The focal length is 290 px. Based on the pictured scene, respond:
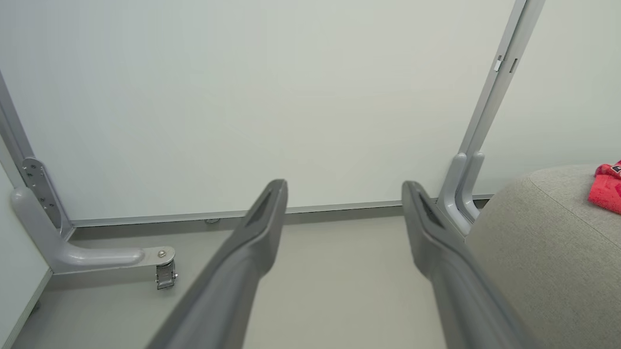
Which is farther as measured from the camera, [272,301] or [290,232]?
[290,232]

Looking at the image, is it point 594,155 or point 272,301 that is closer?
point 272,301

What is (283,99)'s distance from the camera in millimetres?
598

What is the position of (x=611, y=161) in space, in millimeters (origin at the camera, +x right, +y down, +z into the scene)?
(1114, -49, 935)

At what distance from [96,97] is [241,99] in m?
0.250

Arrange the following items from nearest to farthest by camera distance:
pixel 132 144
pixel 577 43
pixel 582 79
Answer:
pixel 132 144 → pixel 577 43 → pixel 582 79

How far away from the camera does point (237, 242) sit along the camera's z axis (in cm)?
7.8

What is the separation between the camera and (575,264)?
392 mm

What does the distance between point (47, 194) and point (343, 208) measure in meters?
0.655

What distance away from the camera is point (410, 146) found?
0.727 meters

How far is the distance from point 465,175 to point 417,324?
45.3cm

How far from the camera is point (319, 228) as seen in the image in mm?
809

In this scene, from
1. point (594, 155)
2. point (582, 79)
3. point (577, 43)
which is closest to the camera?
point (577, 43)

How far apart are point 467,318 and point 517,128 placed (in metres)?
0.914

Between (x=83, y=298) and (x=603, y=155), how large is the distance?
1571 millimetres

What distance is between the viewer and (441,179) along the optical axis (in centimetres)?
81.1

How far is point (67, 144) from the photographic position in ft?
1.861

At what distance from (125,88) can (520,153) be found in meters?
1.024

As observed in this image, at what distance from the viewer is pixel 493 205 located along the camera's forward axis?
1.843 ft

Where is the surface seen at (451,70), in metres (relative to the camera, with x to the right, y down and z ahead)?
(0.325, -0.242, 0.633)

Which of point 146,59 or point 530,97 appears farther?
point 530,97

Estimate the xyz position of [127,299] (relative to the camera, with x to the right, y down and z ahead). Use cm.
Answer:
(-36.9, 25.4, 60.4)

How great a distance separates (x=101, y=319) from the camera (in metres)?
0.565
